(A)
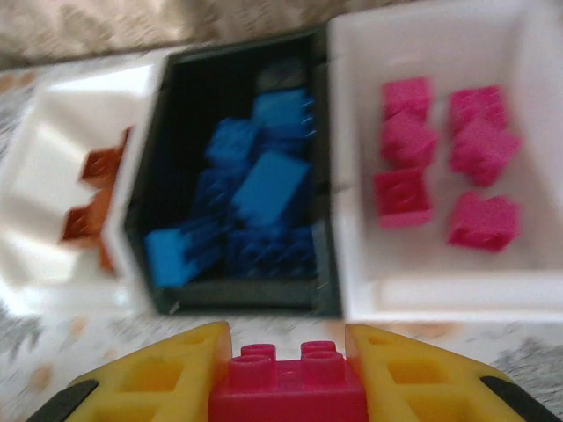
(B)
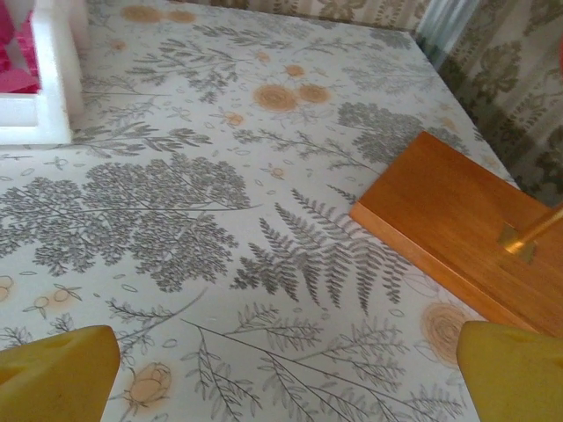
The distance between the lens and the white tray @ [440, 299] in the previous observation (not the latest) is 16.6 cm.
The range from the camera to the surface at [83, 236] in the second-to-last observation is 27.1 cm.
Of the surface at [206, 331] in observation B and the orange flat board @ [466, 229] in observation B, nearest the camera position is the surface at [206, 331] in observation B.
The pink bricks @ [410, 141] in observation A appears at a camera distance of 21.9 cm.
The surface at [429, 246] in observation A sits 21.9 cm from the camera.
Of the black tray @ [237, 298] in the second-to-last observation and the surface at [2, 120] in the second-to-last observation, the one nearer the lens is the black tray @ [237, 298] in the second-to-last observation.
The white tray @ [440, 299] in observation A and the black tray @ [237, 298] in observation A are 10.7 cm apart.
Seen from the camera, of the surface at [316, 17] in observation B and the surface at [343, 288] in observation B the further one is the surface at [316, 17] in observation B.
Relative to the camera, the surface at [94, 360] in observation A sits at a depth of 25.0 cm.
